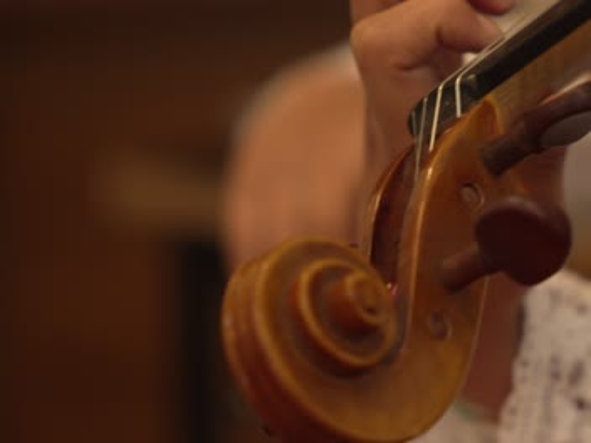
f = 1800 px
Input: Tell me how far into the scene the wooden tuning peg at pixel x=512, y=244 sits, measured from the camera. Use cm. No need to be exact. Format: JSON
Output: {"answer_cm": 40}
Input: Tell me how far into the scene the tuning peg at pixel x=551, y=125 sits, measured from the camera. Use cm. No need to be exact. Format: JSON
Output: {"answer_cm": 42}
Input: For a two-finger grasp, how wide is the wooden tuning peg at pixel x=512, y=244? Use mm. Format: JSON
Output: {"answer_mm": 20}
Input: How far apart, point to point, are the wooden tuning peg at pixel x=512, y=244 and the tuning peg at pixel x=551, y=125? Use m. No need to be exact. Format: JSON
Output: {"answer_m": 0.04}
